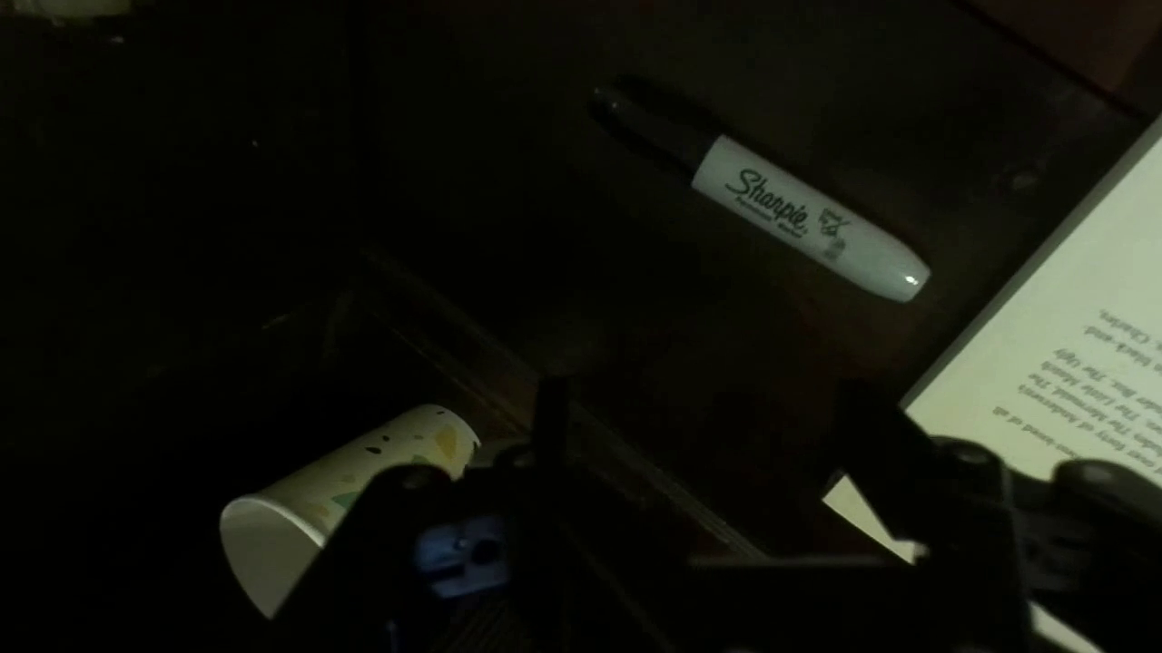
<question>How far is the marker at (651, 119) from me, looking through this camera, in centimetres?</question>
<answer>25.0 centimetres</answer>
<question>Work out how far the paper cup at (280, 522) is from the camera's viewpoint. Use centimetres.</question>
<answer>29.4 centimetres</answer>
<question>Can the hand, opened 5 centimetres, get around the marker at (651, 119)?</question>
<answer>yes</answer>
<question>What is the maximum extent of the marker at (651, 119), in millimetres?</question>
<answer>137 millimetres</answer>
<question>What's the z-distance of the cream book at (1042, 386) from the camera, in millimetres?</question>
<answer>218 millimetres</answer>
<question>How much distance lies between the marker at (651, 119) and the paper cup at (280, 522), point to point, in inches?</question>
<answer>9.2 inches</answer>
